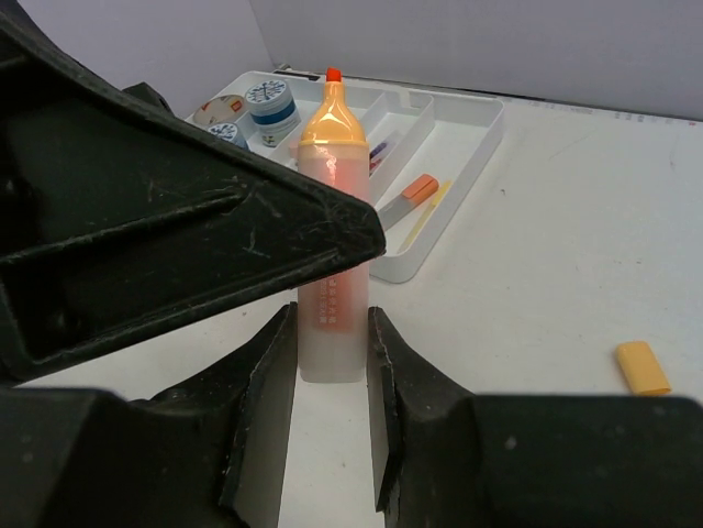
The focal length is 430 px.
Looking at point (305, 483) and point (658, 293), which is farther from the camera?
point (658, 293)

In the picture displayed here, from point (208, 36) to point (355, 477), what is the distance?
711mm

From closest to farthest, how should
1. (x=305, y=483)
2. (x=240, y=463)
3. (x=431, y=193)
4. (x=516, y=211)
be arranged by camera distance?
(x=240, y=463) → (x=305, y=483) → (x=516, y=211) → (x=431, y=193)

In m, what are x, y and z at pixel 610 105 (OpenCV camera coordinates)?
(0.334, -0.213, 0.550)

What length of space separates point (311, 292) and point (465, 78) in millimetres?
609

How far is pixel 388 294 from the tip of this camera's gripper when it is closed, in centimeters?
27.4

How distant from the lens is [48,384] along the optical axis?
440 mm

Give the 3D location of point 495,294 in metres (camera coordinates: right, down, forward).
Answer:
(0.132, 0.022, 0.395)

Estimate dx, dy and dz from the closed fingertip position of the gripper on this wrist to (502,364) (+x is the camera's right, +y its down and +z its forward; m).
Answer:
(0.130, 0.060, 0.202)

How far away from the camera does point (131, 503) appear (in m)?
0.041

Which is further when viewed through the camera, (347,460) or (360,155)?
(347,460)

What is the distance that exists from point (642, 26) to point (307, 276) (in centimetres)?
56.6

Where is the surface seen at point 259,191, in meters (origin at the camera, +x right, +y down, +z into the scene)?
(-0.021, -0.018, 0.100)

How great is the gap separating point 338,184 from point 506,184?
15.50 inches

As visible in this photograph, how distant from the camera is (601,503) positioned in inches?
1.17

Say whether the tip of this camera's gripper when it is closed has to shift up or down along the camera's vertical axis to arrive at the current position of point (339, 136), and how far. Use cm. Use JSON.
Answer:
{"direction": "up", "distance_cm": 5.8}

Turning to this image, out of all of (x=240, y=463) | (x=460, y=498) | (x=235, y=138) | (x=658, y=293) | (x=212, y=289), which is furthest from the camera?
(x=235, y=138)

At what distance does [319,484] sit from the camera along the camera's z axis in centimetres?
32.3

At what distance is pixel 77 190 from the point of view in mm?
96

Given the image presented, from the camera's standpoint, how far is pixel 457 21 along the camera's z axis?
58.2 centimetres

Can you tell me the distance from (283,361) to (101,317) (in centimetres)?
4.3

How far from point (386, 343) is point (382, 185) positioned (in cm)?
41.7

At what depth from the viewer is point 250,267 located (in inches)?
3.94

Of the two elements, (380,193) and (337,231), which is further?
(380,193)

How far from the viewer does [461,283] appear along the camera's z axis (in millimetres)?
410

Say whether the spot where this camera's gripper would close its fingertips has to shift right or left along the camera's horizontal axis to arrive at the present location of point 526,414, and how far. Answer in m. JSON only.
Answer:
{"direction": "right", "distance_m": 0.020}

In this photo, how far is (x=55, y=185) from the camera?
0.096 metres
